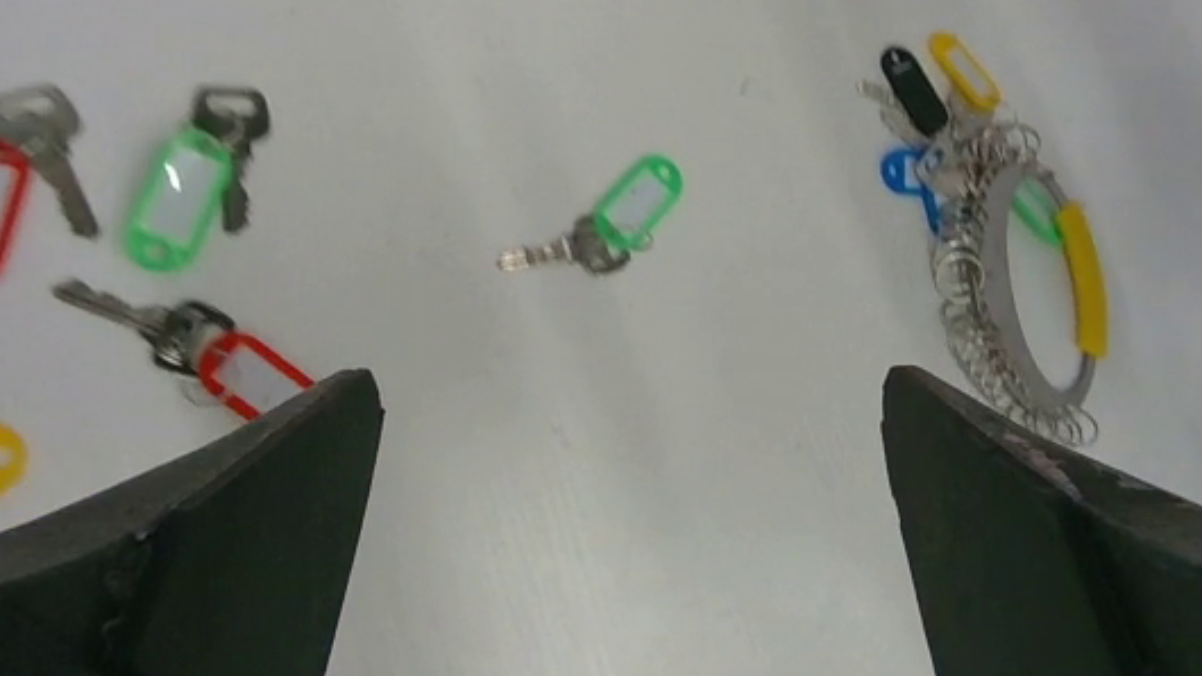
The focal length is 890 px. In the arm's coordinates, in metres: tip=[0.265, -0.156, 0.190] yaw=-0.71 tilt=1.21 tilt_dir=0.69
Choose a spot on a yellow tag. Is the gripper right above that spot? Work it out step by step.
Yellow tag: pixel (971, 78)
Where the gripper would land: (426, 462)
Gap right in the image: about 0.265 m
Gap up in the image: about 0.199 m
Image right, in the arm's axes = (cos(yaw), sin(yaw)) = (cos(-0.71), sin(-0.71)) = (0.758, -0.652)
Image up, in the arm's axes = (-sin(yaw), cos(yaw)) = (0.652, 0.758)
Move = gap right * image right + gap up * image up = 0.265 * (0.758, -0.652) + 0.199 * (0.652, 0.758) = (0.331, -0.022) m
Goal = tip + move = (0.265, -0.156) + (0.331, -0.022) = (0.596, -0.178) m
Distance to move = sqrt(0.331^2 + (-0.022)^2) = 0.332 m
Lined up (within 0.02 m)? 0.332 >= 0.02, so no
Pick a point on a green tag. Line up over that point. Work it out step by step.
Green tag: pixel (168, 223)
Where the gripper would land: (426, 462)
Gap right in the image: about -0.088 m
Gap up in the image: about 0.072 m
Image right, in the arm's axes = (cos(yaw), sin(yaw)) = (cos(-0.71), sin(-0.71)) = (0.758, -0.652)
Image up, in the arm's axes = (-sin(yaw), cos(yaw)) = (0.652, 0.758)
Move = gap right * image right + gap up * image up = -0.088 * (0.758, -0.652) + 0.072 * (0.652, 0.758) = (-0.020, 0.112) m
Goal = tip + move = (0.265, -0.156) + (-0.020, 0.112) = (0.245, -0.044) m
Distance to move = sqrt((-0.020)^2 + 0.112^2) = 0.114 m
Lined up already (within 0.02 m)? 0.114 >= 0.02, so no
